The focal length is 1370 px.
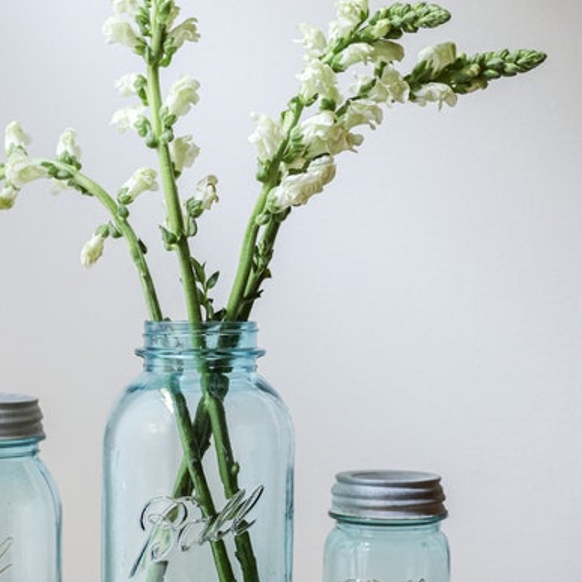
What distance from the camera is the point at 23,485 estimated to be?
122 cm

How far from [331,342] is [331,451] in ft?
0.40

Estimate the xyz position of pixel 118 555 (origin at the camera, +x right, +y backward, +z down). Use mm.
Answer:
(-144, -1148, 221)

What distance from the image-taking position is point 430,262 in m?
1.53

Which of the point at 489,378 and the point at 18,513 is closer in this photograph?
the point at 18,513

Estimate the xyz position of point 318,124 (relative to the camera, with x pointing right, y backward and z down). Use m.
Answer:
(0.02, -1.08, -0.13)

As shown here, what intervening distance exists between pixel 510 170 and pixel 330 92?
48 cm

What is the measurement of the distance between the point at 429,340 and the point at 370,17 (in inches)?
19.0

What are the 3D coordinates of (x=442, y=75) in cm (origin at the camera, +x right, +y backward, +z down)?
(13, -114, -18)

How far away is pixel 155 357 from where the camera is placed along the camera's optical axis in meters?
1.14

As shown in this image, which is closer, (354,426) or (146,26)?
(146,26)

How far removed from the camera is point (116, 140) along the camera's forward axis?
152cm

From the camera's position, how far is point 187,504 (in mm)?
1125

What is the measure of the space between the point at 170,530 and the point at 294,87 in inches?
23.0

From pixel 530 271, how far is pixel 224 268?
1.11 ft

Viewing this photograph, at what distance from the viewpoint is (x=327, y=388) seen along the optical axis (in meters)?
1.54

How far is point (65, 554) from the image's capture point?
5.01 ft

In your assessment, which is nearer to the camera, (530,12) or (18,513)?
(18,513)

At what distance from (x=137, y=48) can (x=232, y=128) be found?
1.30 ft

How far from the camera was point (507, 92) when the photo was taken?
1.53m

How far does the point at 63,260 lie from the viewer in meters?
1.52
